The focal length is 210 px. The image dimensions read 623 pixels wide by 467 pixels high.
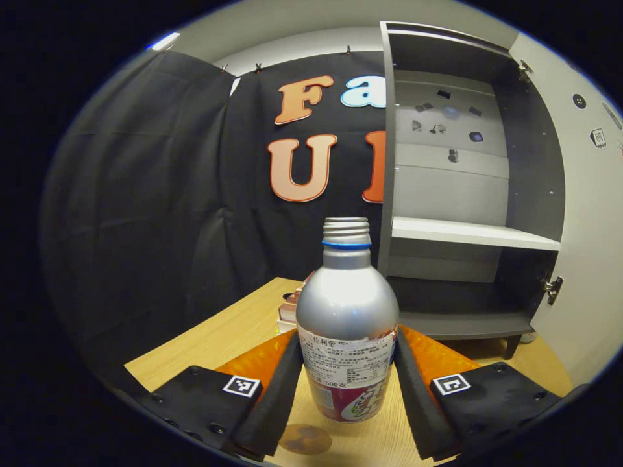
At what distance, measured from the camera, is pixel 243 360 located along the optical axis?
0.092 meters

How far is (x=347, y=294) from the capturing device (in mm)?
97

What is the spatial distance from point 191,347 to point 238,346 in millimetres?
133

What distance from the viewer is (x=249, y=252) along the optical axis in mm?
1003

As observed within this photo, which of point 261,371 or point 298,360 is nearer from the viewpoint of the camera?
point 261,371

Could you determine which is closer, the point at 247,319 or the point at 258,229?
the point at 247,319

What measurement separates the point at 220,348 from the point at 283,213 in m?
0.643

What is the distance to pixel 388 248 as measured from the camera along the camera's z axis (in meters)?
0.312

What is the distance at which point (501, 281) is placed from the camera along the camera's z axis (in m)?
0.392

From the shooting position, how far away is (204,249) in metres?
0.879

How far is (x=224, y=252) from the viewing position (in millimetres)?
988

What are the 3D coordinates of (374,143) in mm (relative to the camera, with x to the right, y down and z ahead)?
(218, -383, 673)

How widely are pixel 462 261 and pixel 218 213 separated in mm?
1033

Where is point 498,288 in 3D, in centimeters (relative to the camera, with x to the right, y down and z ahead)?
(52.3, 18.3, 39.2)

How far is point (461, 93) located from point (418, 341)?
2.662ft

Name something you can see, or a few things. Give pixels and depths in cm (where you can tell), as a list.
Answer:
- wooden table (224,334): 47.4 cm
- round brown coaster (304,438)
- cabinet (470,194): 45.7 cm
- door (601,246)
- bottle (347,324): 9.0 cm

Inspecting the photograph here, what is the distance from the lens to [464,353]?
0.324 metres

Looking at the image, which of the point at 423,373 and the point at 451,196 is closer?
the point at 423,373
